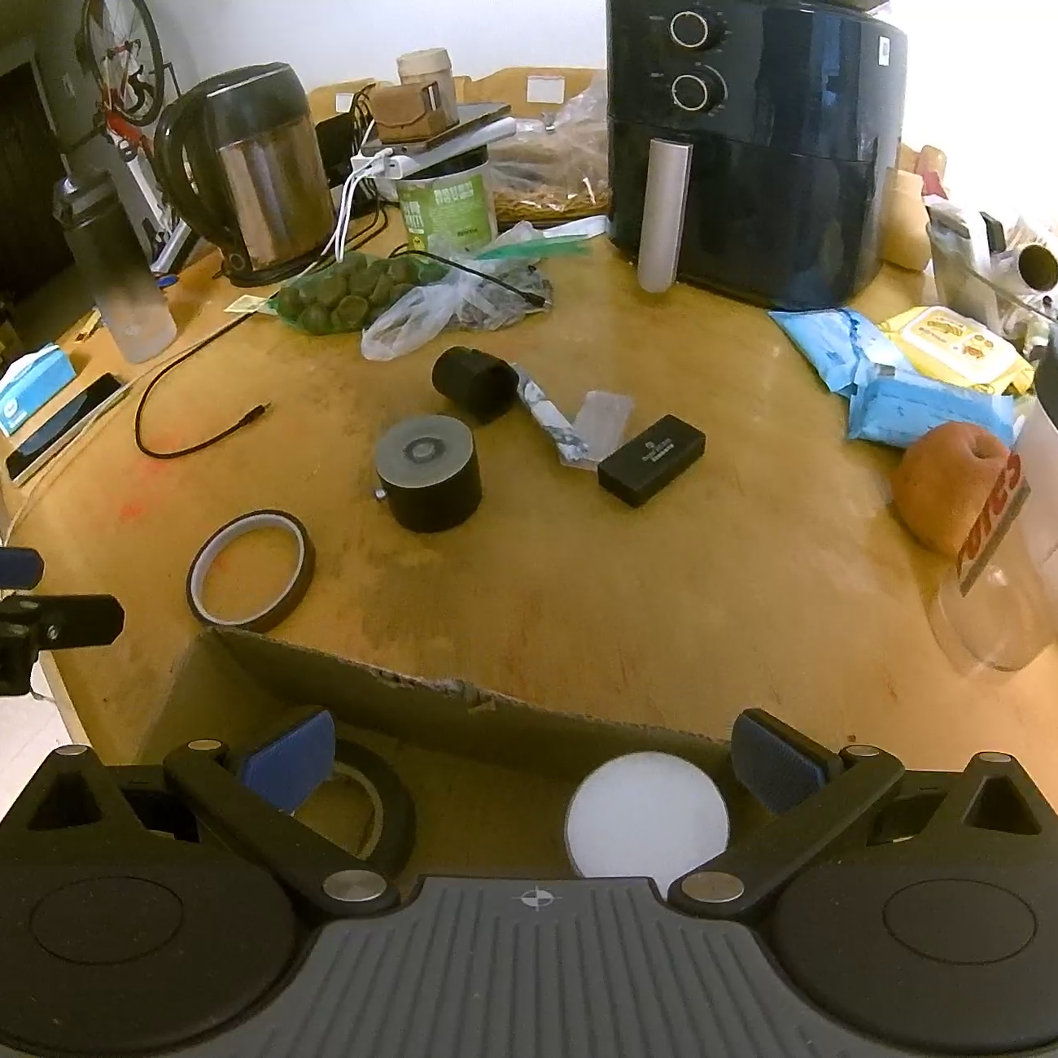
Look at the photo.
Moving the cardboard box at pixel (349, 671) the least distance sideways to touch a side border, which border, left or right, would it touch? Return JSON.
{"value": "left"}

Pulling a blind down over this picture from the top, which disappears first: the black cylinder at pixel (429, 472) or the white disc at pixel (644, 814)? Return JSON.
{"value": "the black cylinder"}

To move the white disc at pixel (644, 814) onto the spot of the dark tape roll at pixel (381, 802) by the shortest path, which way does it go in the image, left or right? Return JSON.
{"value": "left"}

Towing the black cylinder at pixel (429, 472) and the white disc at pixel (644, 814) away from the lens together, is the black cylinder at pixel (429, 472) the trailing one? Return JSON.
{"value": "no"}

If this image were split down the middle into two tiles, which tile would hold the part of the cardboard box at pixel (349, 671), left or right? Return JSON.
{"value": "left"}

